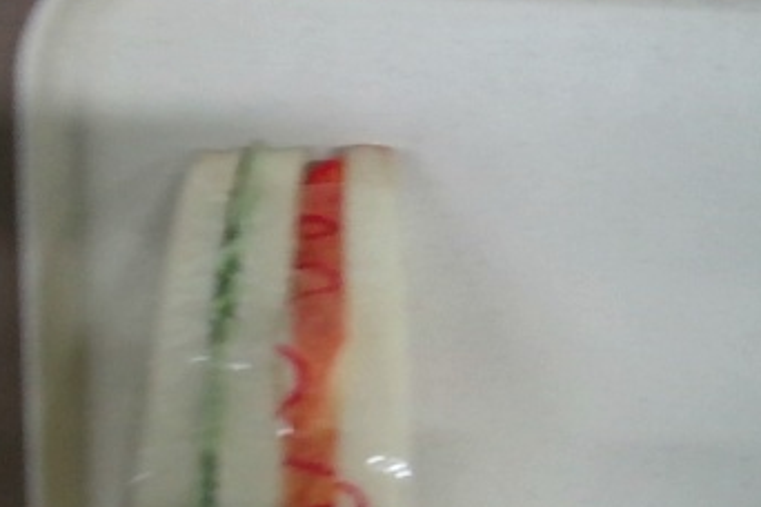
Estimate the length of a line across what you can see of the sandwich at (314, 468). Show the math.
True span: about 4.9 cm
Edge pixels: (137, 460), (412, 473)
Apparent span = sqrt((412 - 137)^2 + (473 - 460)^2) = 275 px
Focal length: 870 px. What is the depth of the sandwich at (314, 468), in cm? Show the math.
Depth = focal length * true span / apparent span = 870 * 4.9 / 275 = 15.5 cm
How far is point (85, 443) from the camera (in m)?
0.227
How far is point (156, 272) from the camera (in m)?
0.218
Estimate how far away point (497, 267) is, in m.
0.219
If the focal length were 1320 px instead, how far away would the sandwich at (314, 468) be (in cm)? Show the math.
Depth = focal length * true span / apparent span = 1320 * 4.9 / 275 = 23.5 cm
